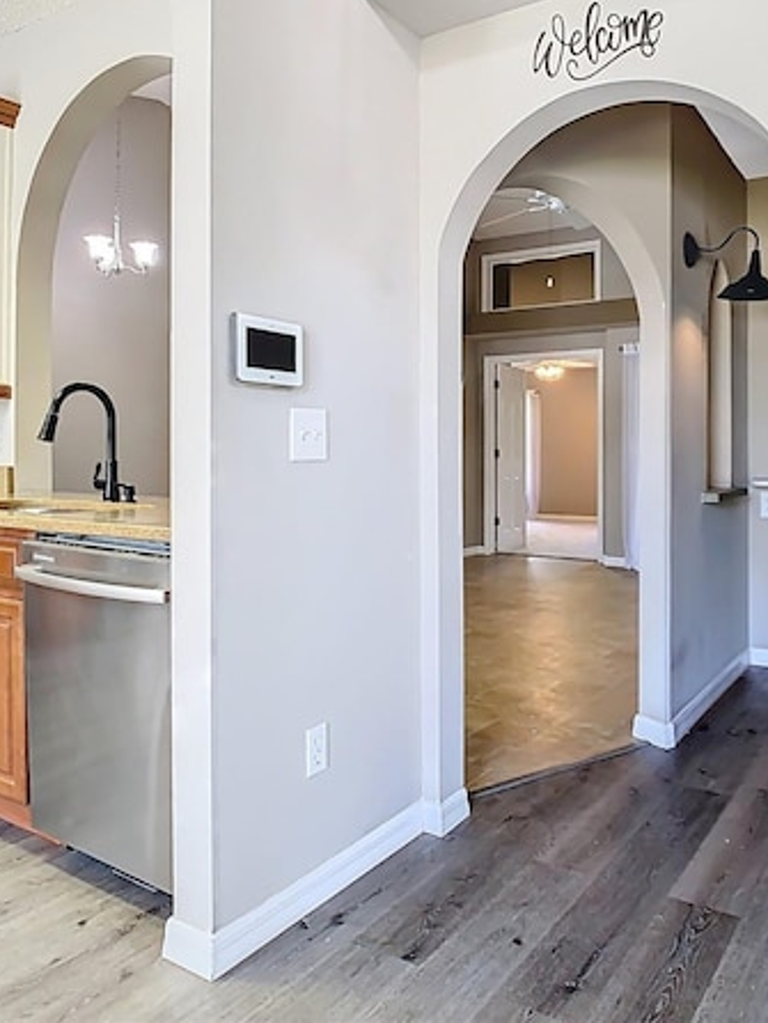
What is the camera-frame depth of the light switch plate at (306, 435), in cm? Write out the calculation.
Edges: (308, 407), (308, 462)
Actual span parallel to the image plane ≈ 13.5 cm
Apparent span = 462 - 407 = 55 px
Focal length ≈ 810 px
Distance = focal length * actual span / apparent span = 810 * 13.5 / 55 = 198.8 cm
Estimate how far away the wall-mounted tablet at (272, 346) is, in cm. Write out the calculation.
Edges: (268, 318), (268, 386)
Actual span parallel to the image plane ≈ 15.5 cm
Apparent span = 386 - 318 = 68 px
Distance = focal length * actual span / apparent span = 810 * 15.5 / 68 = 184.6 cm
